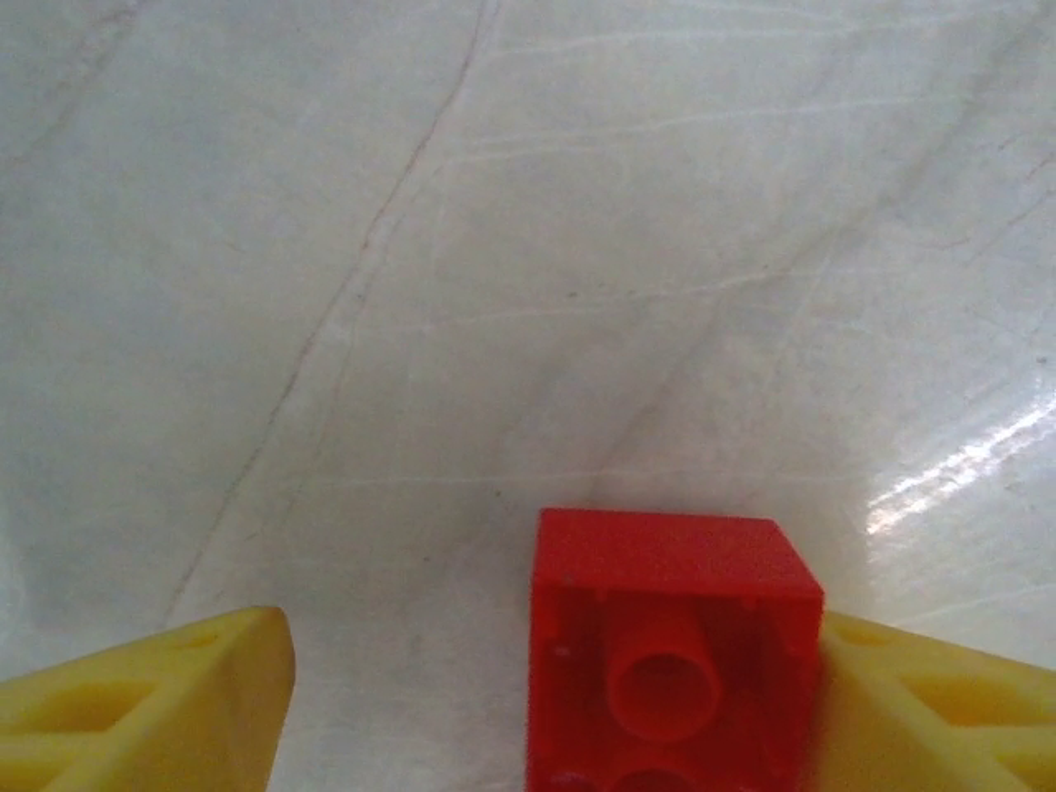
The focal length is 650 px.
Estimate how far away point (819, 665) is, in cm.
7.5
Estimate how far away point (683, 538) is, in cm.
8.1
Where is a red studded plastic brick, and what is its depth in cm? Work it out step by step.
Position in the image: (677, 622)
Endpoints: (532, 650), (817, 658)
Span in pixels = √((817 - 532)² + (658 - 650)²) = 285 px
True span ≈ 3.1 cm
Distance from the camera = focal length × true span / span in pixels = 650 × 3.1 / 285 = 7.1 cm
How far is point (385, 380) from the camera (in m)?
0.091
